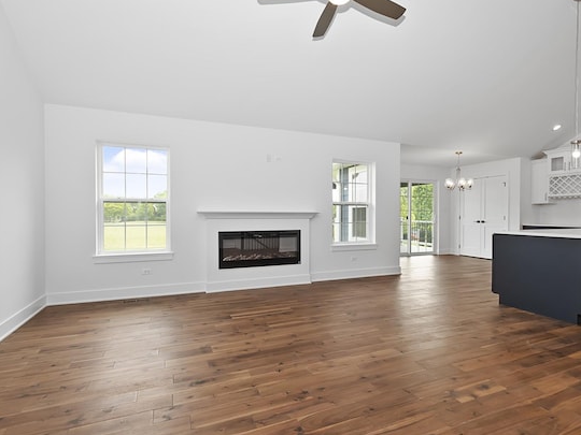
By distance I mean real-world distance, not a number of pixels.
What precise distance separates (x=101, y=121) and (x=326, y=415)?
4399mm

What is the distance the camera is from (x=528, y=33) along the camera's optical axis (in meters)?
4.30

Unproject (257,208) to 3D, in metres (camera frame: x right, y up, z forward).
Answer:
(-0.52, 0.14, 5.15)

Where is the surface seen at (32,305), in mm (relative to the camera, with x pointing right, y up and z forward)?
(-2904, -995, 3637)

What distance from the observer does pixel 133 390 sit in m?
2.09

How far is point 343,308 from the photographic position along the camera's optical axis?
12.9ft

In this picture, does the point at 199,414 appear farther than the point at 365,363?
No

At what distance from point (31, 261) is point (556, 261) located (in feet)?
19.1

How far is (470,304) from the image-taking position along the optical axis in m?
4.12

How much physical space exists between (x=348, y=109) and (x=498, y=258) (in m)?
2.98

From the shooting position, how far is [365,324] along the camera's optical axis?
3.35 m

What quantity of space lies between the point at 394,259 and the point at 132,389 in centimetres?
516

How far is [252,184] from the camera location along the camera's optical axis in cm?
510

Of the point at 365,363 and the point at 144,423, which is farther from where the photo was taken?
the point at 365,363

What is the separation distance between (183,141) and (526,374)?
15.1 ft

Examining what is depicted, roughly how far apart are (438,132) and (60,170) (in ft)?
20.3

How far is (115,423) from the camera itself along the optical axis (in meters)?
1.75

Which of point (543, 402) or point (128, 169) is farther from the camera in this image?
point (128, 169)

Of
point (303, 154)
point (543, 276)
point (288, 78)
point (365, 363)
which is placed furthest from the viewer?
point (303, 154)

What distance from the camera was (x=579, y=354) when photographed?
2627mm

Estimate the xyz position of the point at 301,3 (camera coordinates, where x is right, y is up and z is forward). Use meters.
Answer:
(0.12, 2.23, 3.38)

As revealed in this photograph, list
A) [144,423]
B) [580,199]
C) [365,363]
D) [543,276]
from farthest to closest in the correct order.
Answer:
[580,199], [543,276], [365,363], [144,423]

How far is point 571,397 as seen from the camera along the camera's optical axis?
200 centimetres
